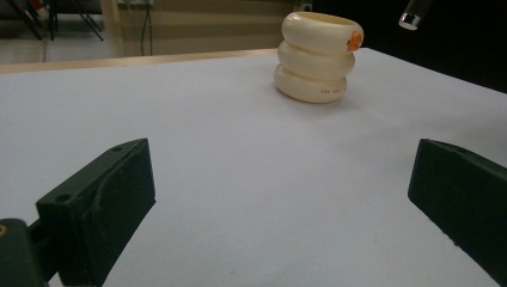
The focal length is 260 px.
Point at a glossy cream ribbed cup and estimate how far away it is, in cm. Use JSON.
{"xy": [323, 36], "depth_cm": 29.4}
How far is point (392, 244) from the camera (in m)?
0.173
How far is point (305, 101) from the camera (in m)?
0.341
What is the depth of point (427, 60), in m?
0.874
